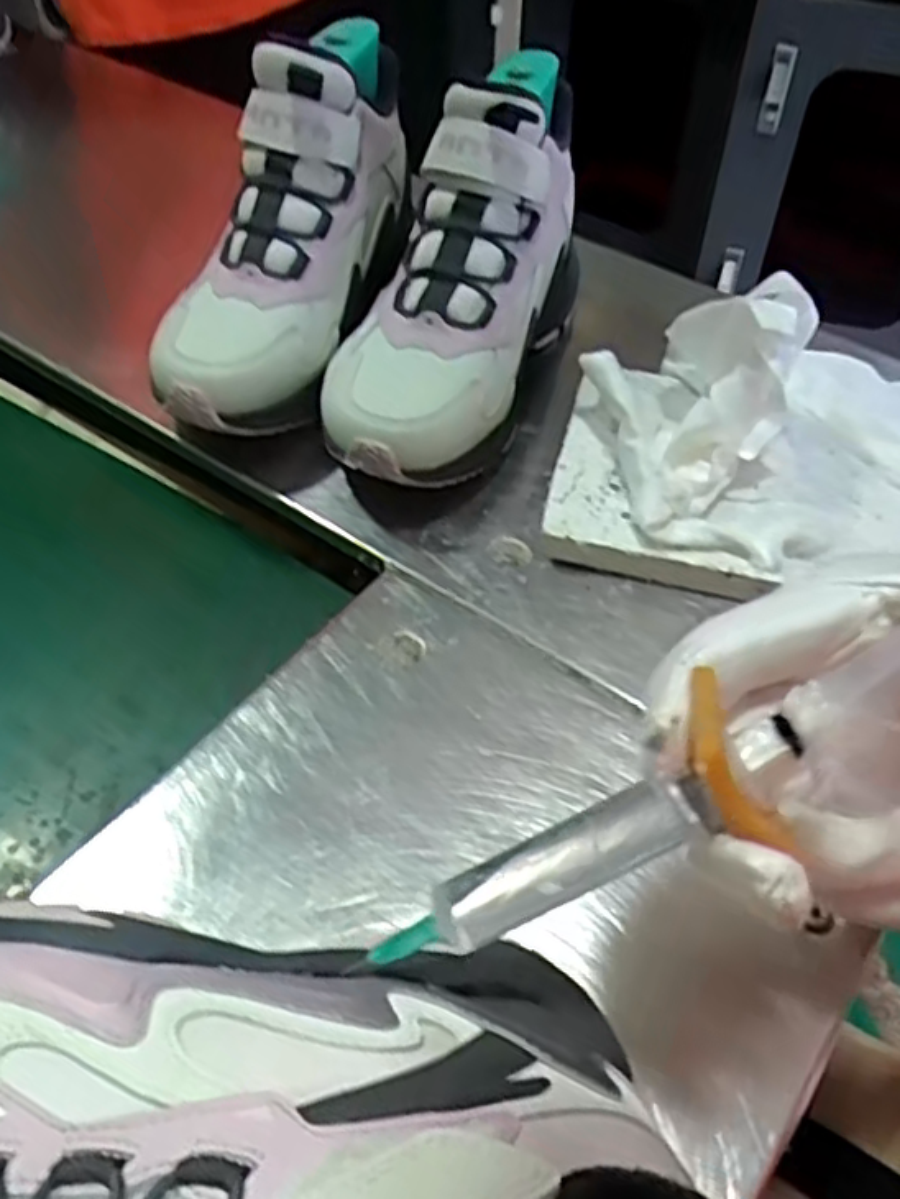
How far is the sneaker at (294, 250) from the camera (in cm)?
46.3
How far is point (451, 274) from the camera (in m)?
0.412
